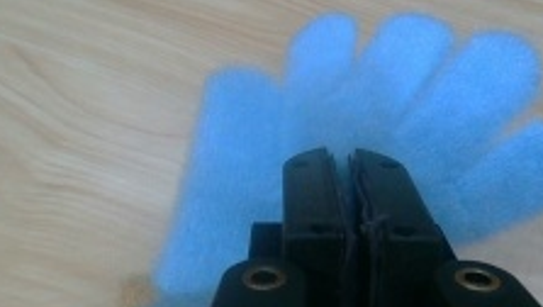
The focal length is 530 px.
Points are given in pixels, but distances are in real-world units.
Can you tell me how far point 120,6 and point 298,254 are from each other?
0.599ft

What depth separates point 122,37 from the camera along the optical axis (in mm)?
223

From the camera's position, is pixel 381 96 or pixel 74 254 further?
pixel 381 96

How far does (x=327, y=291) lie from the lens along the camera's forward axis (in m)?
0.08

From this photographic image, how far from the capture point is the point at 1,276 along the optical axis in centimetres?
17.2

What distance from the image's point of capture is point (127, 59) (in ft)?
0.71

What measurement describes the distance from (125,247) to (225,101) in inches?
2.56

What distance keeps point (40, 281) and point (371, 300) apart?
5.01 inches

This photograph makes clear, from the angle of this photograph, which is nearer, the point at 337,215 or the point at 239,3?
the point at 337,215

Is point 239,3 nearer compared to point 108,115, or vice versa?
point 108,115

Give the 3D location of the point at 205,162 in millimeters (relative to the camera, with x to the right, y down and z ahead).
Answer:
(-23, 3, 188)

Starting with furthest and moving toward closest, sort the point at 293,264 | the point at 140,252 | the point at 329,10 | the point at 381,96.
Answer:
1. the point at 329,10
2. the point at 381,96
3. the point at 140,252
4. the point at 293,264

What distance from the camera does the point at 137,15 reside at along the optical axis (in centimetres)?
22.9

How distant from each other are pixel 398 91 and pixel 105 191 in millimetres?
112

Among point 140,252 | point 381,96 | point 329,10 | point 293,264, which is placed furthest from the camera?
point 329,10

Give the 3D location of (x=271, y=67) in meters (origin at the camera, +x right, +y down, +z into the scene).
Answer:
(0.000, -0.034, 0.211)

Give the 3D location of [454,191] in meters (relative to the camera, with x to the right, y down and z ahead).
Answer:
(0.061, 0.013, 0.175)

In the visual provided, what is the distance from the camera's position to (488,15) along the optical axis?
0.22 m

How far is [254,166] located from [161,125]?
41mm

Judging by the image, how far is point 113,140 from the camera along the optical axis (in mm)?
197

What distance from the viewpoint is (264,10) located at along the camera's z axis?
22.6 cm

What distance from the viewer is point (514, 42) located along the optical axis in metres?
0.21
